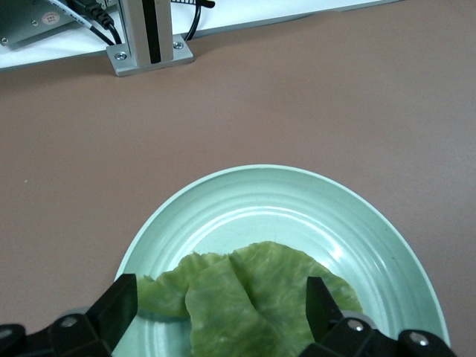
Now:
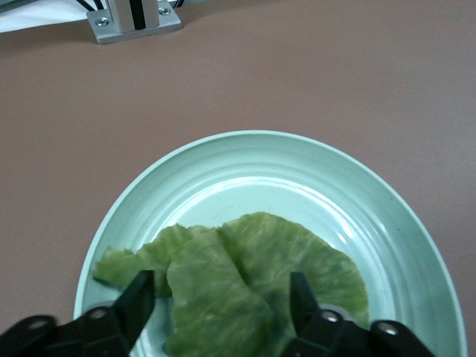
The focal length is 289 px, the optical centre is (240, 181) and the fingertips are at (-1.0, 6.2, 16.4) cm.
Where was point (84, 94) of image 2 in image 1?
[105, 126]
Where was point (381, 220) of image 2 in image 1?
[377, 248]
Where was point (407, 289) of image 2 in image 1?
[401, 314]
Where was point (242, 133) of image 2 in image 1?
[251, 167]
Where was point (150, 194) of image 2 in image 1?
[168, 224]
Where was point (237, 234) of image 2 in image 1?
[246, 261]
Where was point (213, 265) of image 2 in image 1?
[226, 292]
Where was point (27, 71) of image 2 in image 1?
[53, 103]
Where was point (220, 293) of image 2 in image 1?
[232, 317]
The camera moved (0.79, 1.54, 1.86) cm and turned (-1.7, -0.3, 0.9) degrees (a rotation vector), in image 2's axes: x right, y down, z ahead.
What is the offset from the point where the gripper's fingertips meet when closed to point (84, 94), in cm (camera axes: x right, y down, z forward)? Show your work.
Same point in image 1: (105, 126)
Lens distortion: small
Corrected for the turn = (105, 126) rotated by (1.7, 0.3, -0.9) degrees = (105, 119)
Disparity in y = 119 - 94 = 25 px
Pixels from centre = 119 - 181 = -62 px
Depth = (focal length * move down - pixels from centre * move ahead) / disparity = (289 * 1.54 - (-62) * 1.86) / 25 = (445.06 - (-115.32)) / 25 = 560.38 / 25 = 22.4 cm
Right of the camera = (x - centre x) * depth / focal length = (84 - 240) * 22.4 / 289 = -12.1 cm
Down from the camera = (y - centre y) * depth / focal length = (94 - 181) * 22.4 / 289 = -6.7 cm
From the fingertips = (right, down, depth) - fingertips = (-12.1, -6.7, 22.4) - (-1.0, 6.2, 16.4) = (-11.1, -12.9, 6.0) cm
If I closed now, would that point be between the fingertips? no
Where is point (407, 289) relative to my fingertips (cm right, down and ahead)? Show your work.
Same point in image 1: (401, 314)
Lens distortion: small
Corrected for the turn = (401, 314) rotated by (1.7, 0.3, -0.9) degrees = (403, 302)
Disparity in y = 302 - 289 = 13 px
Pixels from centre = 302 - 181 = 121 px
Depth = (focal length * move down - pixels from centre * move ahead) / disparity = (289 * 1.54 - 121 * 1.86) / 13 = (445.06 - 225.06) / 13 = 220 / 13 = 16.9 cm
Right of the camera: about 9.9 cm
Down from the camera: about 6.4 cm
From the fingertips = (right, down, depth) - fingertips = (9.9, 6.4, 16.9) - (-1.0, 6.2, 16.4) = (10.9, 0.2, 0.5) cm
If I closed now, would that point be between the fingertips? no
